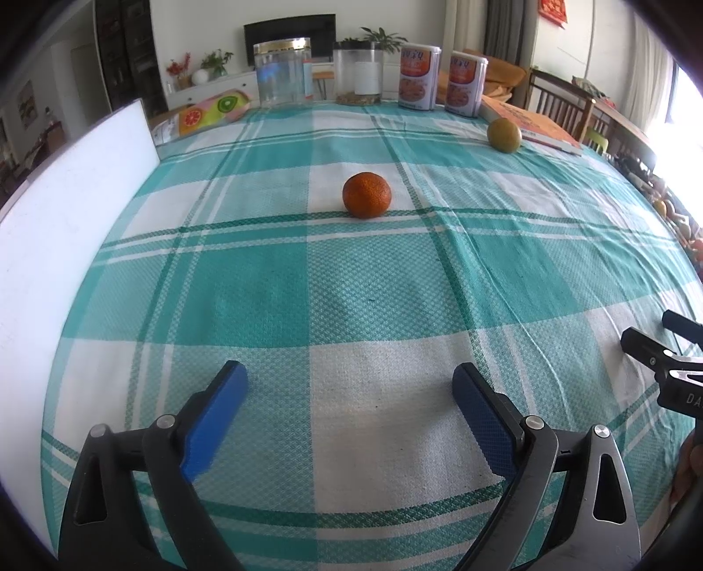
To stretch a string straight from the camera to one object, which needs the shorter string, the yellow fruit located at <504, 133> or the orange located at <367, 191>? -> The orange.
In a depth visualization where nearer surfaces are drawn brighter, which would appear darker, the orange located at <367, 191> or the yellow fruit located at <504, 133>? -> The yellow fruit.
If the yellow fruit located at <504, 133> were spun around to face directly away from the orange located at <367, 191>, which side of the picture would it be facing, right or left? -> Right.
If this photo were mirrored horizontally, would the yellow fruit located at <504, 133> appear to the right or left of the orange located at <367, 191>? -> Left.
